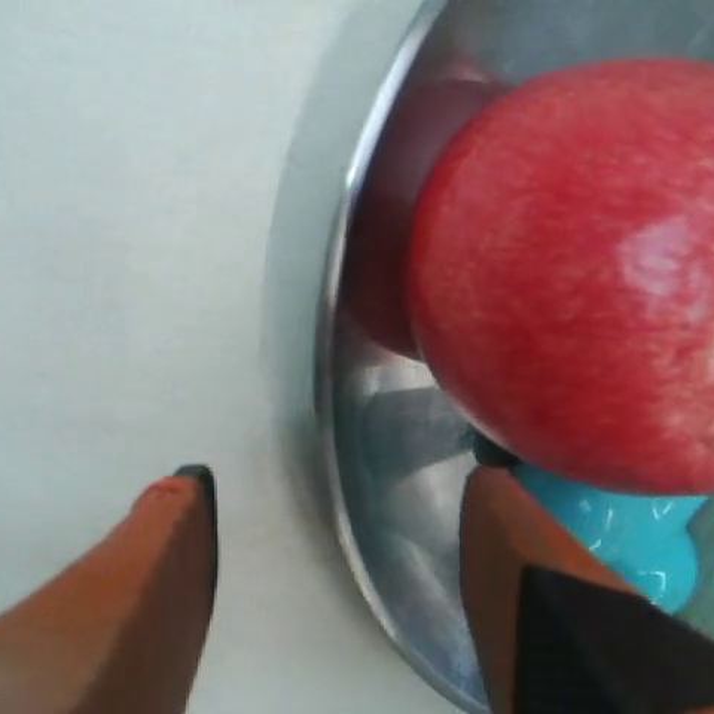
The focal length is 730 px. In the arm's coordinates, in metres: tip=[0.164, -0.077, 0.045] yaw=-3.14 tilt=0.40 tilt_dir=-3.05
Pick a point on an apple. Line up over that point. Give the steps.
Apple: pixel (612, 259)
Going straight down, the gripper lands at: (265, 412)
Offset right in the picture ≈ 0.034 m
Offset up in the picture ≈ 0.044 m
Picture right, in the arm's axes = (cos(yaw), sin(yaw)) = (cos(-3.14), sin(-3.14)) = (-1.000, -0.002)
Picture up, in the arm's axes = (-sin(yaw), cos(yaw)) = (0.002, -1.000)
Move = offset right · picture right + offset up · picture up = 0.034 · (-1.000, -0.002) + 0.044 · (0.002, -1.000) = (-0.034, -0.044) m
Goal = tip + move = (0.164, -0.077) + (-0.034, -0.044) = (0.130, -0.121) m
Length of the move = √((-0.034)² + (-0.044)²) = 0.056 m
Already lined up (within 0.02 m)? 0.056 ≥ 0.02, so no
